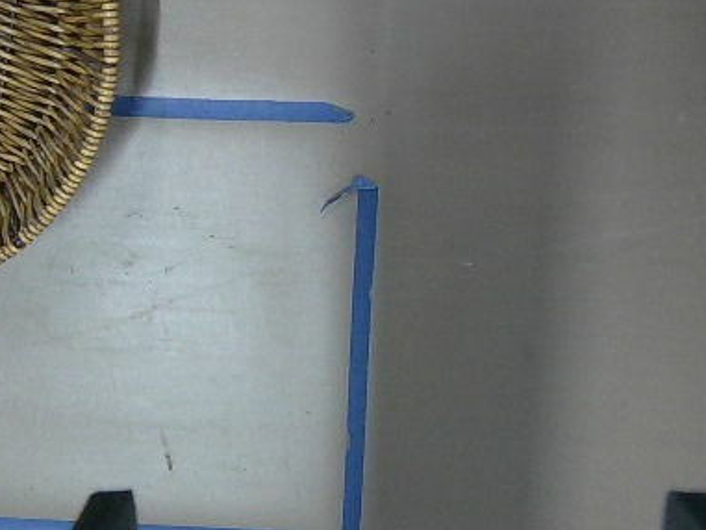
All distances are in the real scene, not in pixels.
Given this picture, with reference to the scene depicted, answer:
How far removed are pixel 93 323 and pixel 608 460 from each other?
282 millimetres

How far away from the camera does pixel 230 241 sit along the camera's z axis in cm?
43.0

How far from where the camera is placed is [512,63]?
0.406 meters

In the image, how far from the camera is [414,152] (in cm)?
41.8

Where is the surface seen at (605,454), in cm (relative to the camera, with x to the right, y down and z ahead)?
(13.4, 10.1, 46.6)

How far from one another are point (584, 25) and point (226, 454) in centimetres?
28.5

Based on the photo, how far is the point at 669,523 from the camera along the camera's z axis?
146mm

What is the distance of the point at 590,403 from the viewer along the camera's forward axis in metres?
0.457

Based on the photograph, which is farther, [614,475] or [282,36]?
[614,475]

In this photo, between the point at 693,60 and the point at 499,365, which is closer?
the point at 693,60

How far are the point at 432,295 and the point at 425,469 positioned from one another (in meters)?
0.099

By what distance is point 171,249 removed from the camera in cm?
43.1

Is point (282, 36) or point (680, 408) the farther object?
point (680, 408)

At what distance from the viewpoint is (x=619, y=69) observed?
408mm

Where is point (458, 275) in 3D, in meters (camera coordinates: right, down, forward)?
(0.053, 0.005, 0.436)

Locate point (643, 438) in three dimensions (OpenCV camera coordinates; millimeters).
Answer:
(153, 91, 463)

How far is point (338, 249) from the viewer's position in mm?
432

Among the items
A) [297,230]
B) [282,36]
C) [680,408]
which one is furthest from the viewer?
[680,408]

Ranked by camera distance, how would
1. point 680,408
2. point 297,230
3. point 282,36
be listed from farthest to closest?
point 680,408 > point 297,230 > point 282,36

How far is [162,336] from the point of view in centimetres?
44.4

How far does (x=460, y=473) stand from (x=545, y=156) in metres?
0.176

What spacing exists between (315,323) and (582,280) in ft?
0.448

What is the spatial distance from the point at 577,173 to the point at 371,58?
0.377 ft
